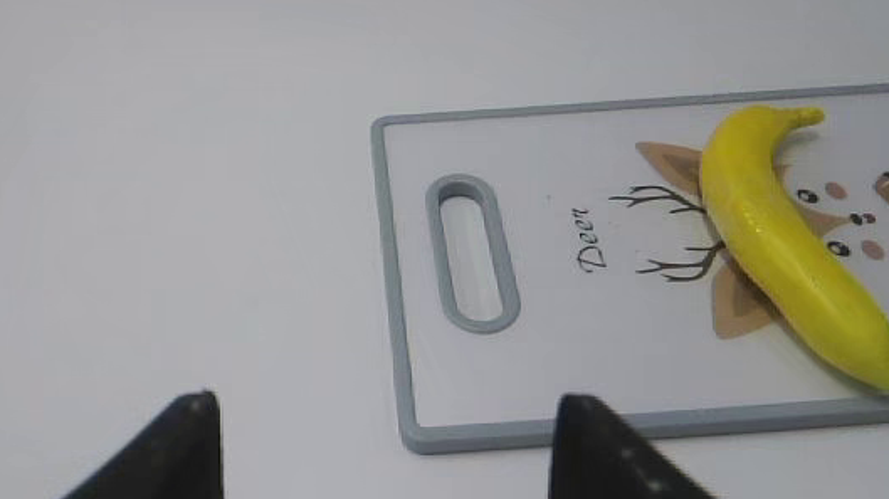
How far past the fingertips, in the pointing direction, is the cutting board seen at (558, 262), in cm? 31.0 centimetres
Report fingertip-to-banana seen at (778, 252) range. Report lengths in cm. 34.4 centimetres
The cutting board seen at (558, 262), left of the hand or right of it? right
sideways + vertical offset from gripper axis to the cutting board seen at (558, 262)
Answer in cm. right: 9.7 centimetres, down: 9.7 centimetres
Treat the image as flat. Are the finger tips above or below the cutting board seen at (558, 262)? below
